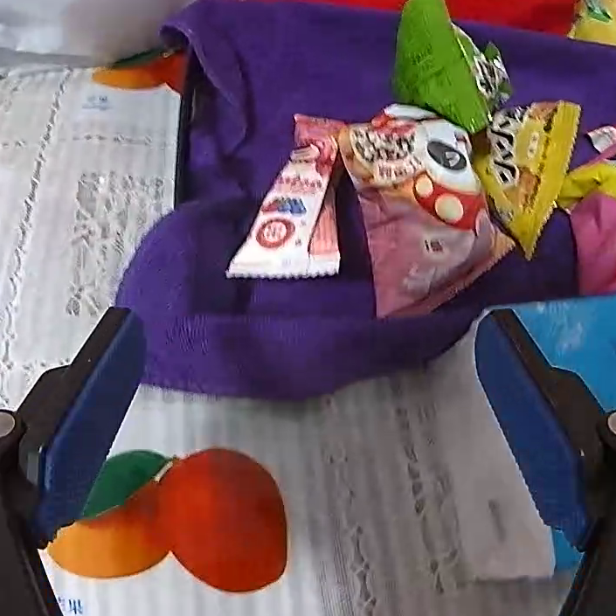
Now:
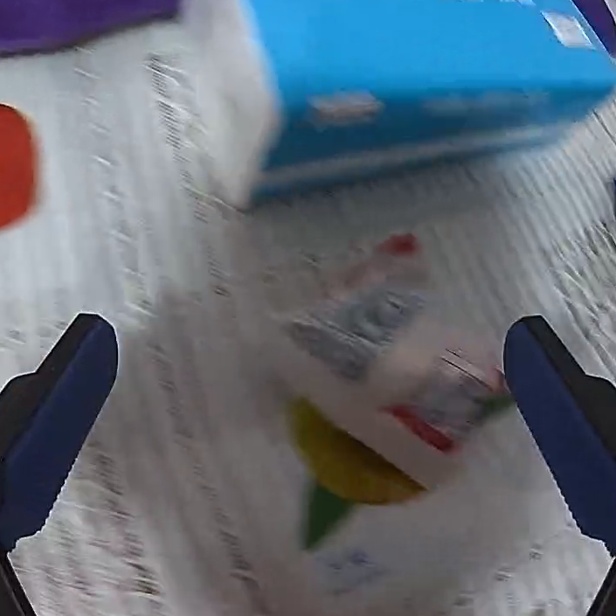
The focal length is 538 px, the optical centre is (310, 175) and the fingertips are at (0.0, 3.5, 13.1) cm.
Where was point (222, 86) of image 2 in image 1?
[481, 485]
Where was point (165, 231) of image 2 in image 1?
[407, 600]
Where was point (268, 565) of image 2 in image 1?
out of view
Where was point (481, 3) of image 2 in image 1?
out of view
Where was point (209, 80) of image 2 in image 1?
[469, 473]
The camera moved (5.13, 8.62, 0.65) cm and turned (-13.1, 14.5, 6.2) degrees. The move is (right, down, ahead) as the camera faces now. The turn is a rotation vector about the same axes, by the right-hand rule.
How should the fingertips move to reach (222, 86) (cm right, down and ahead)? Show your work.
Same point in image 1: (481, 485)
Lens distortion: too large to triangulate
Depth: about 16.1 cm
Right of the camera = (x - centre x) * depth / focal length = (222 - 310) * 16.1 / 538 = -2.6 cm
Down from the camera = (y - centre y) * depth / focal length = (86 - 175) * 16.1 / 538 = -2.7 cm
From the fingertips = (right, down, depth) - fingertips = (-2.6, -2.7, 16.1) - (0.0, 3.5, 13.1) = (-2.6, -6.2, 3.0) cm
Would the fingertips close on that exact spot? no
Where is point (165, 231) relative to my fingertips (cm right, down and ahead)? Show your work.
Same point in image 1: (407, 600)
Lens distortion: too large to triangulate
Depth: about 16.2 cm
Right of the camera = (x - centre x) * depth / focal length = (165 - 310) * 16.2 / 538 = -4.4 cm
Down from the camera = (y - centre y) * depth / focal length = (231 - 175) * 16.2 / 538 = 1.7 cm
From the fingertips = (right, down, depth) - fingertips = (-4.4, 1.7, 16.2) - (0.0, 3.5, 13.1) = (-4.4, -1.8, 3.1) cm
Would the fingertips close on that exact spot? no
